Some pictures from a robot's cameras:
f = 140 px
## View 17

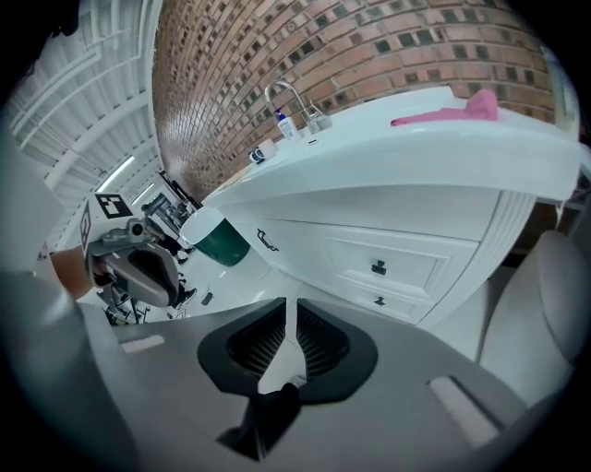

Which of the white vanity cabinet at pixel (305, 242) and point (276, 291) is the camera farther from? Point (276, 291)
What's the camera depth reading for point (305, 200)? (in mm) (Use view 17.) 268 millimeters
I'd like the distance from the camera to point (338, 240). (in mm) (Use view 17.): 304 millimeters
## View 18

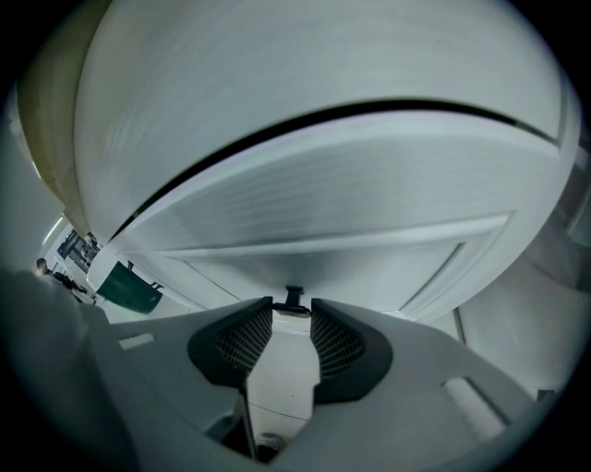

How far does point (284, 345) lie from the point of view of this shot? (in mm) 504 millimeters
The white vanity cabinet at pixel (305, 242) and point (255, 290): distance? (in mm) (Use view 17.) 970 millimeters
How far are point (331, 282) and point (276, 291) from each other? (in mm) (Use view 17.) 638 millimeters
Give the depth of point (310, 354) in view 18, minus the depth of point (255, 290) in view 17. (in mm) -699 millimeters
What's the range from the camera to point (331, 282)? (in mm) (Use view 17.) 548 millimeters
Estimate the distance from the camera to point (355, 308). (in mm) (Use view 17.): 693 millimeters
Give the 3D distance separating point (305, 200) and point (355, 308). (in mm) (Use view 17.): 721 millimeters
